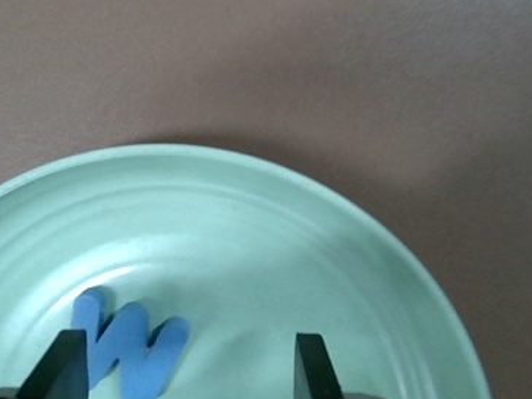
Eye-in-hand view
The distance separating the green plate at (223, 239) from the fingertips is forty-five millimetres.
